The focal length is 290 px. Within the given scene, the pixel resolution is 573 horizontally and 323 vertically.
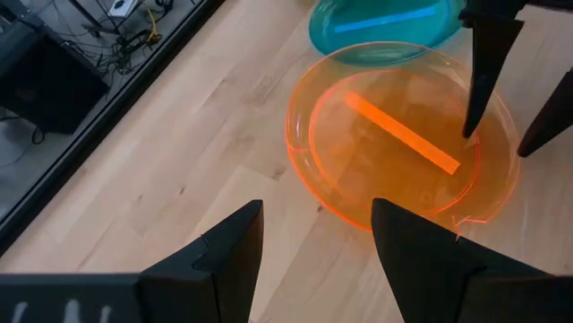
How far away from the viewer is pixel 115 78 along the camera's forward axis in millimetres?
2415

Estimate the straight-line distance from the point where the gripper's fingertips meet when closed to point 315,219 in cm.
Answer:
11.5

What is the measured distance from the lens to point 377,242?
9.9cm

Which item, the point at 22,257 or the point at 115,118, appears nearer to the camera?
the point at 22,257

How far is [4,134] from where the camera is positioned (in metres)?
2.59

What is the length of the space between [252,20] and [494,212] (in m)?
0.36

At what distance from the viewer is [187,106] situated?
346 mm

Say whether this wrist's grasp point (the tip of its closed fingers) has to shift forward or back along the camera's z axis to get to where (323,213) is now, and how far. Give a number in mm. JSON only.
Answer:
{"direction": "forward", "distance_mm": 112}

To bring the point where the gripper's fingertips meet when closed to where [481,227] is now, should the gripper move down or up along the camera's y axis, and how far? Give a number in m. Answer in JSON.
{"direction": "down", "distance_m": 0.021}

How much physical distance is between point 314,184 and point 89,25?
3.54 metres

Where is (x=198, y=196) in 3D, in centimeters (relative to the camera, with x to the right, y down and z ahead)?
(-8.5, 3.0, 27.2)

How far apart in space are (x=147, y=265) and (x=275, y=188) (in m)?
0.13

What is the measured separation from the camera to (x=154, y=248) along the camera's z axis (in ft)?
0.85

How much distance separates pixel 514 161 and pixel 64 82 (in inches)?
107.14

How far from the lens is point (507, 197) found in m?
0.18

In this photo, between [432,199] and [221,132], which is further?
[221,132]

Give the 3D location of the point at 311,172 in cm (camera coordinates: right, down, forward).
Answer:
(1.8, 0.6, 23.4)

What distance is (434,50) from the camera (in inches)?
9.79

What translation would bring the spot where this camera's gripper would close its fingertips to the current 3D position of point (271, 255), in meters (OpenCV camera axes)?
(-0.023, 0.049, 0.110)

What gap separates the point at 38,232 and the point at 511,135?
0.47 metres

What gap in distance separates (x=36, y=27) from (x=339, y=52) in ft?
8.39

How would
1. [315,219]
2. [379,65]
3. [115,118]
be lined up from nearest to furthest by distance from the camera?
[315,219] → [379,65] → [115,118]

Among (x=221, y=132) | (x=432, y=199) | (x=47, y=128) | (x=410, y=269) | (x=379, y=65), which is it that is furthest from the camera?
(x=47, y=128)

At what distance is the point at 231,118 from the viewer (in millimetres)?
309

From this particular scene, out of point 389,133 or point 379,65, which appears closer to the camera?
point 389,133

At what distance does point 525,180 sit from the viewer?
0.19 m

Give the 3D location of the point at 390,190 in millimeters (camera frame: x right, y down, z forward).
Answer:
(73, 19, 207)
